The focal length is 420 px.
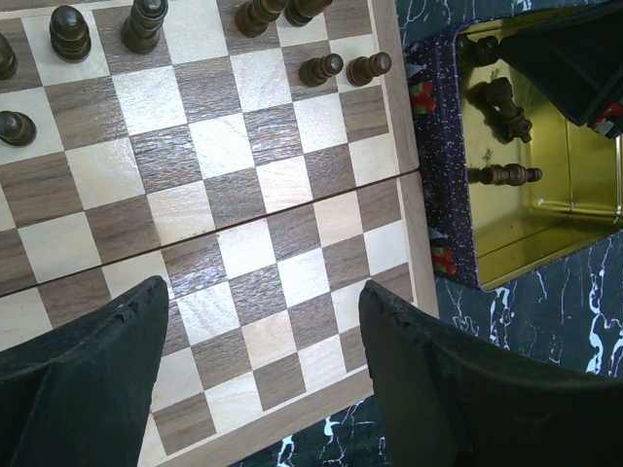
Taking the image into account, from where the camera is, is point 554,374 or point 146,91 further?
point 146,91

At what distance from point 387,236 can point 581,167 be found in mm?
209

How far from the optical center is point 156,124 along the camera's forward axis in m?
0.21

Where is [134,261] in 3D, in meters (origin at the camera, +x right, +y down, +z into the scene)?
(-0.091, 0.014, 0.209)

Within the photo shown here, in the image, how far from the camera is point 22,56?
17.6cm

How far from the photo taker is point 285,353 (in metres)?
0.26

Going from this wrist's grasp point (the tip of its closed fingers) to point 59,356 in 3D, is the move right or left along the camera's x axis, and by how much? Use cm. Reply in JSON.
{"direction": "left", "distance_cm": 2.9}

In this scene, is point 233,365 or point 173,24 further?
point 233,365

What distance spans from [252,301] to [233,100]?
113 millimetres

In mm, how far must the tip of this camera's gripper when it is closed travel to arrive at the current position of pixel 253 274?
95

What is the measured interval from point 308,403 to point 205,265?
0.12m

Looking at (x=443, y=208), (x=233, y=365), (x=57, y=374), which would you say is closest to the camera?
(x=57, y=374)

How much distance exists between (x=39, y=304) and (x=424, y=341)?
0.18 m

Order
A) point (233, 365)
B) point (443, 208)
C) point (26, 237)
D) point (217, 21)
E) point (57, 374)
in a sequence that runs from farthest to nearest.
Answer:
1. point (443, 208)
2. point (233, 365)
3. point (217, 21)
4. point (26, 237)
5. point (57, 374)

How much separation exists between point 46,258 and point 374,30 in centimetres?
22.2

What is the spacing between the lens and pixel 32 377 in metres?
0.06

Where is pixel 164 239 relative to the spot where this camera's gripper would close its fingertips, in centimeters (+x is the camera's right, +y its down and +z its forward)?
(-6.0, -1.6, 6.7)

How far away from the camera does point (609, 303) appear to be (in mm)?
455

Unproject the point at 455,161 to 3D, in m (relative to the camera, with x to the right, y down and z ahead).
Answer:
(0.087, -0.044, 0.268)

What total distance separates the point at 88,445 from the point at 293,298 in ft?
0.59

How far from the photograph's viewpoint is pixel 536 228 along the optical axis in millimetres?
376

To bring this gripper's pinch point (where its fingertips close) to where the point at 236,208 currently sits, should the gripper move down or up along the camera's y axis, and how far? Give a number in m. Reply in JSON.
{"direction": "up", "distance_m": 0.033}

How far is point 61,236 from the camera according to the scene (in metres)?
0.19

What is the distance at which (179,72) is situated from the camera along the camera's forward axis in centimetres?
20.8

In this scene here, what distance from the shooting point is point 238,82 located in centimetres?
22.3

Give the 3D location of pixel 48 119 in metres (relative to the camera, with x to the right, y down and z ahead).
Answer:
(-0.122, -0.053, 0.183)
